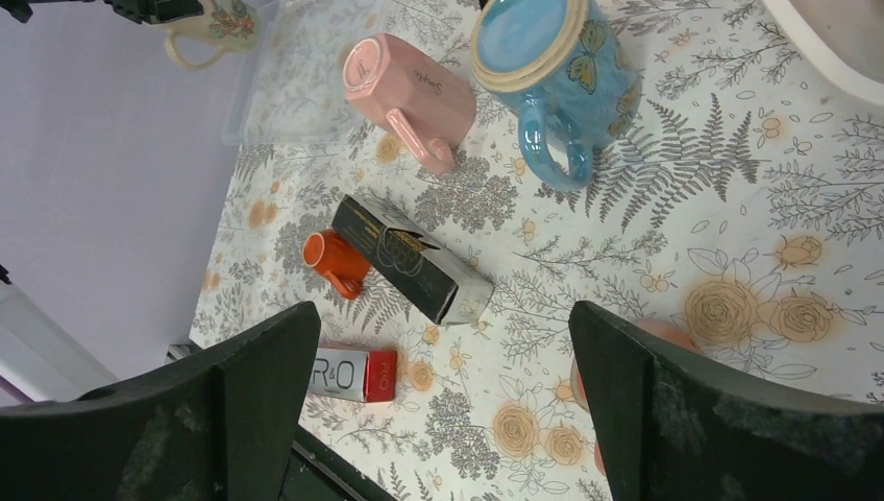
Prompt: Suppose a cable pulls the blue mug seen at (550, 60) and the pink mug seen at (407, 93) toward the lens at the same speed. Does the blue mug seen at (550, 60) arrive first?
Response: yes

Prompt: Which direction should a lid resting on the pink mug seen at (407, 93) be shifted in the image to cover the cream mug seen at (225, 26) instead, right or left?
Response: left

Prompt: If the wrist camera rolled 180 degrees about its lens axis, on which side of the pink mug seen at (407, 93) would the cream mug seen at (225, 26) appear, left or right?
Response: right

